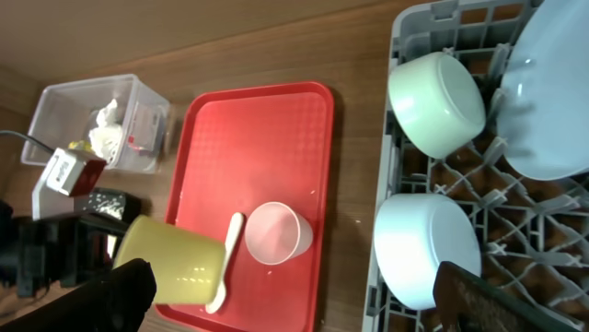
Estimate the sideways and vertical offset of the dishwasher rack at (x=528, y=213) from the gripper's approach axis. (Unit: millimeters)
263 mm right, 115 mm down
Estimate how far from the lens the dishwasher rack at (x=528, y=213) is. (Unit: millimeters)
330 mm
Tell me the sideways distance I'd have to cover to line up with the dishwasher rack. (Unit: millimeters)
263 mm right
